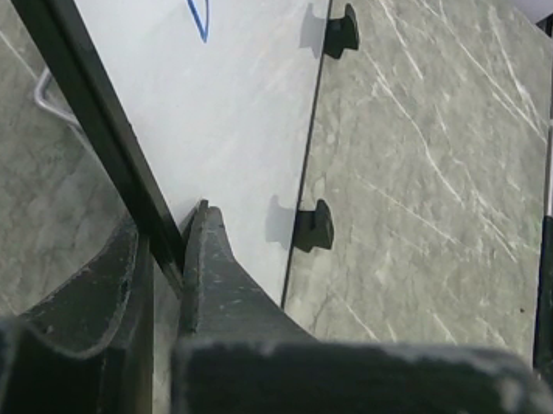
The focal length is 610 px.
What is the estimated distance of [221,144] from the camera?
16.3 cm

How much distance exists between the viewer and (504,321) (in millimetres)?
429

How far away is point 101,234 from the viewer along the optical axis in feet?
0.933

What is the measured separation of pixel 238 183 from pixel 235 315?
103mm

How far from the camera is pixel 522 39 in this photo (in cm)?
59.1

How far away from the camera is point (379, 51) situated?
0.458 m

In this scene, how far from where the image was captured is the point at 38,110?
0.934 feet

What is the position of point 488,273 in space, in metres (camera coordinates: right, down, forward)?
(0.142, 0.044, 0.437)

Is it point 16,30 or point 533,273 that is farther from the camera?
point 533,273

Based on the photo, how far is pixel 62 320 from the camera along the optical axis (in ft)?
0.263

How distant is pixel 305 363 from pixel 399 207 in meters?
0.383

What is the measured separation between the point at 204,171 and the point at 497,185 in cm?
38.1

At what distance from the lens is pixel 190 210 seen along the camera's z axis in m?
0.138

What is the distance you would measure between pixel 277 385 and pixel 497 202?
468mm

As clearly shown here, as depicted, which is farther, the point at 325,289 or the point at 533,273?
the point at 533,273

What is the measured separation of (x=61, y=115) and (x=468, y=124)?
1.062 ft

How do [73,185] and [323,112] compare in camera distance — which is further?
[323,112]

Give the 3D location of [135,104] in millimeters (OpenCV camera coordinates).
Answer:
(-24, -18, 103)

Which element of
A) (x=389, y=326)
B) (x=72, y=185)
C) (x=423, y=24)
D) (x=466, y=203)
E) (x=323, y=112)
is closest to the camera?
(x=72, y=185)

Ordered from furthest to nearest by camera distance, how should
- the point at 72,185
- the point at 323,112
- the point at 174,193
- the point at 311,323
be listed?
the point at 323,112, the point at 311,323, the point at 72,185, the point at 174,193

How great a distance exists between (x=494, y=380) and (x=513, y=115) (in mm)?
536

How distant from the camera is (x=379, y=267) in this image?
15.00 inches

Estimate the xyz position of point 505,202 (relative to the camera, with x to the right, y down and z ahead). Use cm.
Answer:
(17.0, -0.5, 47.9)
